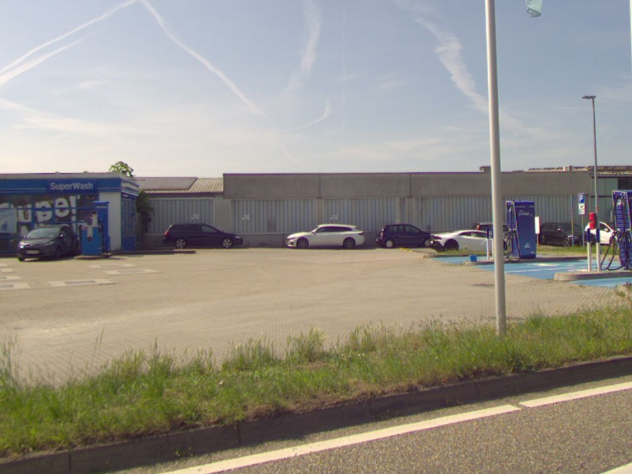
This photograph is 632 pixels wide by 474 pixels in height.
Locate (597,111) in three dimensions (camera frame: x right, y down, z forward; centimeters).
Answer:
(1117, -482, 2561)

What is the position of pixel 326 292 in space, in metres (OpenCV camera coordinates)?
(0.25, 1.25, 15.57)

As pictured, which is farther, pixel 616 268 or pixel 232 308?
pixel 616 268

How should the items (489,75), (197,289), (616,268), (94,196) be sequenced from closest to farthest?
1. (489,75)
2. (197,289)
3. (616,268)
4. (94,196)

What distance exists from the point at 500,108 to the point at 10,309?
10.2 metres

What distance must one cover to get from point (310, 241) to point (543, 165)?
24618 millimetres

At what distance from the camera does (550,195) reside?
43454mm

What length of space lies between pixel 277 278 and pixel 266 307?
6795 millimetres

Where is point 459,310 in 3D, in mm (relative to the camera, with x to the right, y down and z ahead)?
(2594, 1259, 11785)

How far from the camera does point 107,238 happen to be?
30.6 m

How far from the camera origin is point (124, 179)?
32448 millimetres

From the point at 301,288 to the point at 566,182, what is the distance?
1271 inches

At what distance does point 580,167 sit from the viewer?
4472cm

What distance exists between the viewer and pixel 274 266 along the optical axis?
24483mm

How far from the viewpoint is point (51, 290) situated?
15.9 meters

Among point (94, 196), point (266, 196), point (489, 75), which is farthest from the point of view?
point (266, 196)

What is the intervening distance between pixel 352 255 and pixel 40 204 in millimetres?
15453

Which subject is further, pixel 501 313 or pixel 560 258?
pixel 560 258

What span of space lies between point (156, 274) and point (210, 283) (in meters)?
3.47

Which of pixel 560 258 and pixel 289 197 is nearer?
pixel 560 258

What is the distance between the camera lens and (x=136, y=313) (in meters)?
12.2

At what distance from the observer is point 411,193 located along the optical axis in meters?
42.1

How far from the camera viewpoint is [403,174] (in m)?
42.0
